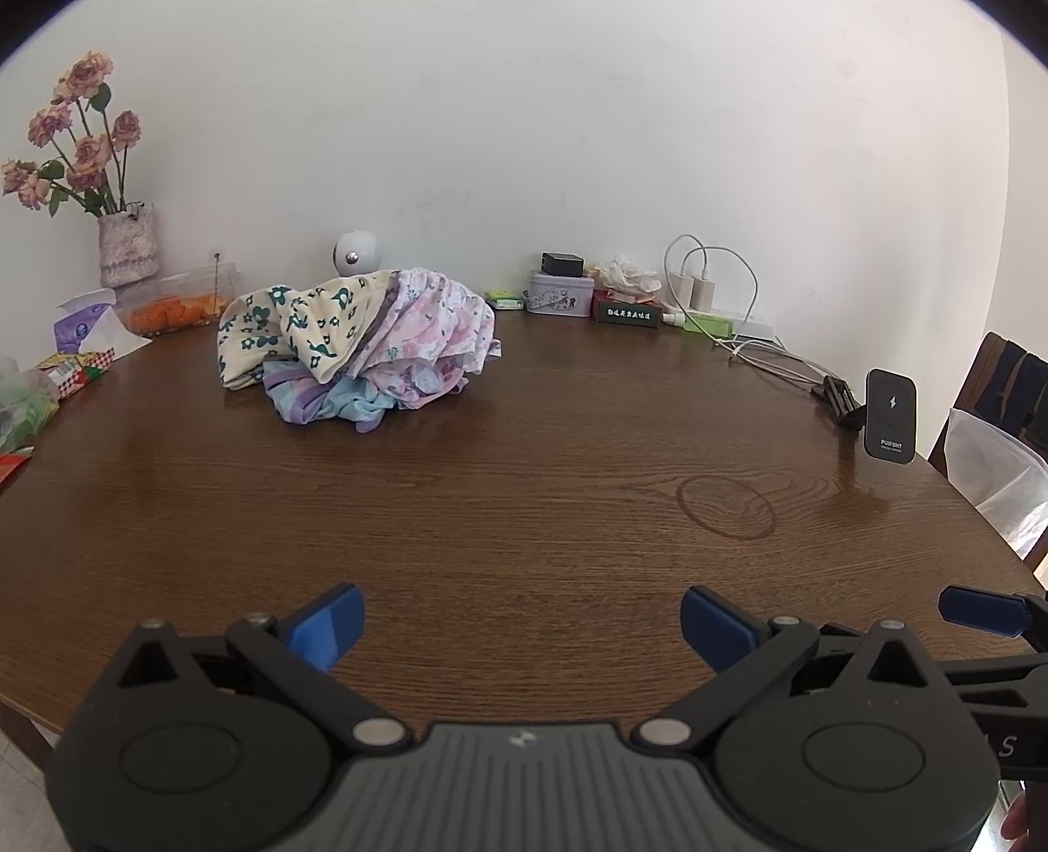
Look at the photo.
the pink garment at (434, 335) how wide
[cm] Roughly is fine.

Approx. 9 centimetres.

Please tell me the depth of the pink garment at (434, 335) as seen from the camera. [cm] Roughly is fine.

Approx. 37 centimetres.

